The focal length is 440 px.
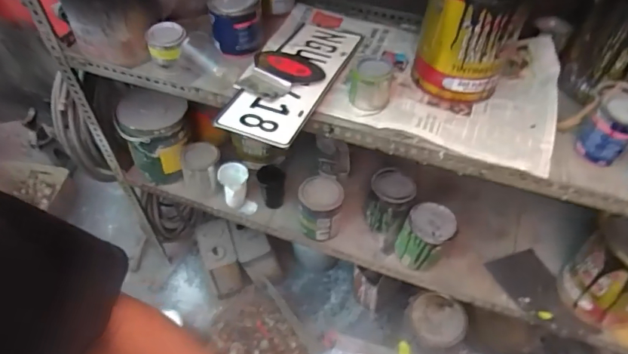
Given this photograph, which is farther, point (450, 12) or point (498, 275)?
point (498, 275)

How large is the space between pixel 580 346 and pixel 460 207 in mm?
525

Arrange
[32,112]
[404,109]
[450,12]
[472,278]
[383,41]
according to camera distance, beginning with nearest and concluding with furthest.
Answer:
[450,12] < [404,109] < [383,41] < [472,278] < [32,112]

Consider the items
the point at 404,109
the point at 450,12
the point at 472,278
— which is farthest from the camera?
the point at 472,278

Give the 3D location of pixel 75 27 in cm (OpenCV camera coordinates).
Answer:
(-44.2, -27.6, 80.4)

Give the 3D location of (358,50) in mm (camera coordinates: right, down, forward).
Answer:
(90, -258, 912)

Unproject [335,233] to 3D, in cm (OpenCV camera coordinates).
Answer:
(5.1, 13.5, 106.2)

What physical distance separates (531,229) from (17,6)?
1.81 meters

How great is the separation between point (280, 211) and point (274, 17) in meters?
0.48

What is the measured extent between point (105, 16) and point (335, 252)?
675 mm

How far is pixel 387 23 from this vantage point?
984 mm

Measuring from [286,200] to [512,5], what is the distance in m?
0.70

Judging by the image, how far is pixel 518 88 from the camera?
2.837ft

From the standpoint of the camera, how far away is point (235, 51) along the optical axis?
884mm

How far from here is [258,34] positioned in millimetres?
876

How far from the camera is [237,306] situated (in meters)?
1.43

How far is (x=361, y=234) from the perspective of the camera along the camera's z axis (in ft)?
3.61

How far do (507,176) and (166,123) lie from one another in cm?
73.8

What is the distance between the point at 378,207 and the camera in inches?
40.92

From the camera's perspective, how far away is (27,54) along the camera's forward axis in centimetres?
167.6

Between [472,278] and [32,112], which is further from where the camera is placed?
[32,112]

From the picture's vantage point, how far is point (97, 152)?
1.09 meters

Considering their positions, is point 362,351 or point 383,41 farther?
point 383,41
